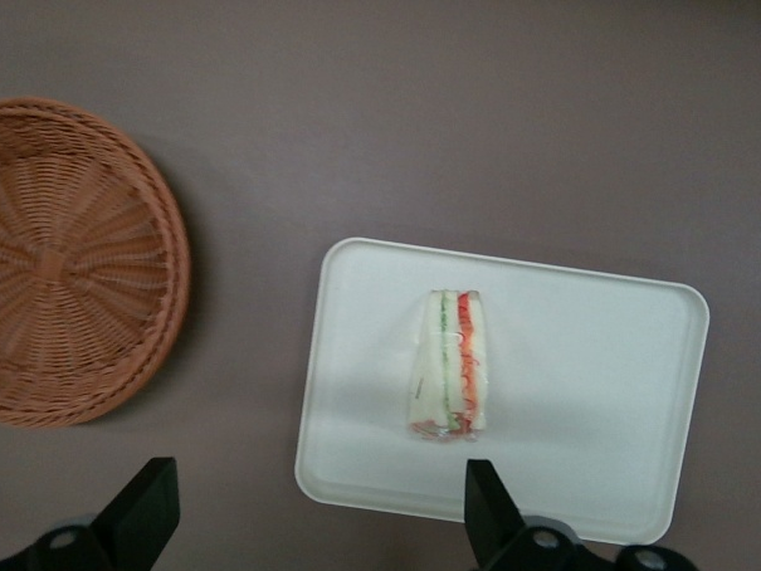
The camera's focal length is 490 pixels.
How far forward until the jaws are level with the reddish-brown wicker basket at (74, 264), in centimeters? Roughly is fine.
32 cm in the pointing direction.

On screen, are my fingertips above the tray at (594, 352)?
No.

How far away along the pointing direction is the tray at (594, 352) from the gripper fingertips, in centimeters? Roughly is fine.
Roughly 32 cm ahead of the tips.

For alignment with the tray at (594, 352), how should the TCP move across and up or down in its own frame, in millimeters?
Shift 245 mm right and 45 mm down.

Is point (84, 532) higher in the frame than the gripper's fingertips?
No.

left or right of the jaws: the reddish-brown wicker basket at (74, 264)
Left, I think.

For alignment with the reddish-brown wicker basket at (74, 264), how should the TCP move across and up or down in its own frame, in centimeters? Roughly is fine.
Go 26 cm left and 4 cm up.

